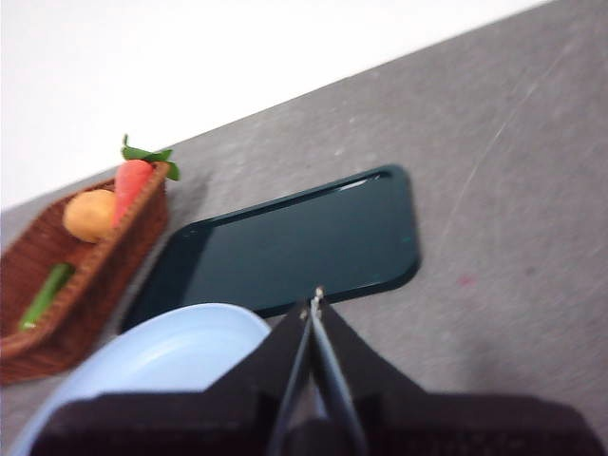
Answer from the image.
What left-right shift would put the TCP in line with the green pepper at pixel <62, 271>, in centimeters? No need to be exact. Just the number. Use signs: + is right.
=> -25
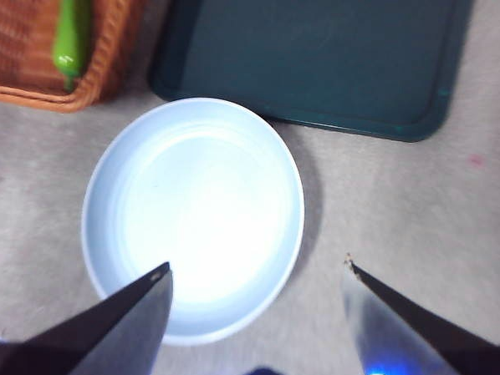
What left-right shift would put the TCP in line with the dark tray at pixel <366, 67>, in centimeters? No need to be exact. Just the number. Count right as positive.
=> +9
